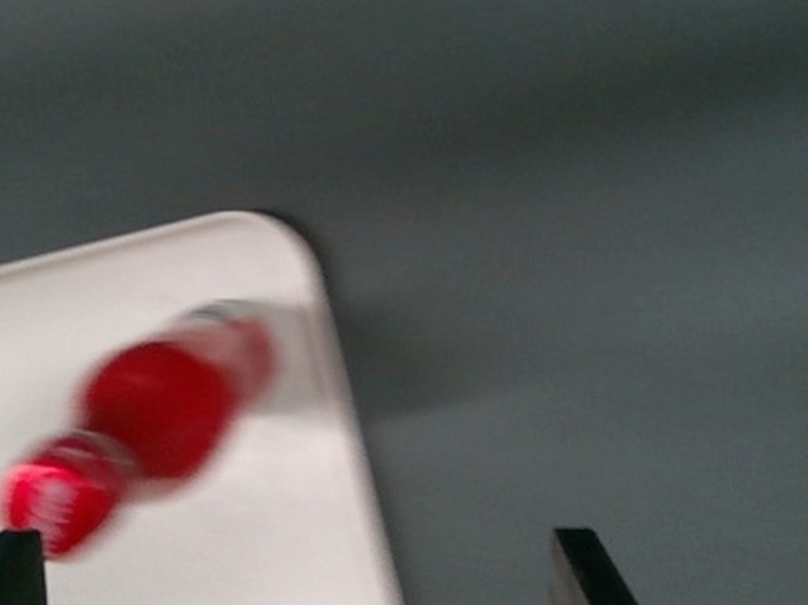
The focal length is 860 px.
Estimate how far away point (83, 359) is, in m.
0.391
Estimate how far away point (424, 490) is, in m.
0.388
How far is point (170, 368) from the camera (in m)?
0.250
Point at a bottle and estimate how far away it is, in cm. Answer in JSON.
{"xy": [161, 405], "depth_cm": 24.1}
